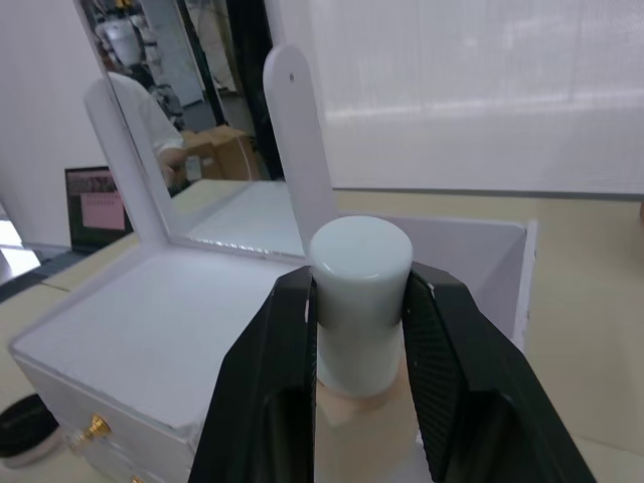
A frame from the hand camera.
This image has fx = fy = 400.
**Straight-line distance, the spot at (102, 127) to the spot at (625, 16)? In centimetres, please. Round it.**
67 cm

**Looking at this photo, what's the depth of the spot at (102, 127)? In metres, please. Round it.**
0.27 m

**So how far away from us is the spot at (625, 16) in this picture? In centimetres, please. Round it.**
54 cm

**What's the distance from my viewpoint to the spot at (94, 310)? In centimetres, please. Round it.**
28 cm

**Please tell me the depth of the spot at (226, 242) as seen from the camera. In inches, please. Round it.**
12 in

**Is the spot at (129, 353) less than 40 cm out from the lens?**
yes

